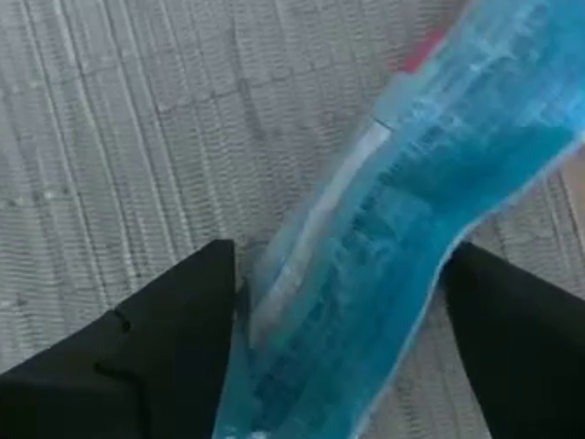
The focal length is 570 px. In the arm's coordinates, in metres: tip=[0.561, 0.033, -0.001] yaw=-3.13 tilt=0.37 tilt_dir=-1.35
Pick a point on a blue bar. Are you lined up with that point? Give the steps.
Blue bar: at (460, 179)
Where the gripper would land: (344, 261)
Error right in the picture ≈ 0.020 m
Error up in the picture ≈ 0.016 m
Picture right, in the arm's axes = (cos(yaw), sin(yaw)) = (cos(-3.13), sin(-3.13)) = (-1.000, -0.012)
Picture up, in the arm's axes = (-sin(yaw), cos(yaw)) = (0.012, -1.000)
Move = error right · picture right + error up · picture up = 0.020 · (-1.000, -0.012) + 0.016 · (0.012, -1.000) = (-0.020, -0.016) m
Target = tip + move = (0.561, 0.033) + (-0.020, -0.016) = (0.541, 0.017) m
Length of the move = √((-0.020)² + (-0.016)²) = 0.026 m
Lined up (within 0.02 m)? 0.026 ≥ 0.02, so no
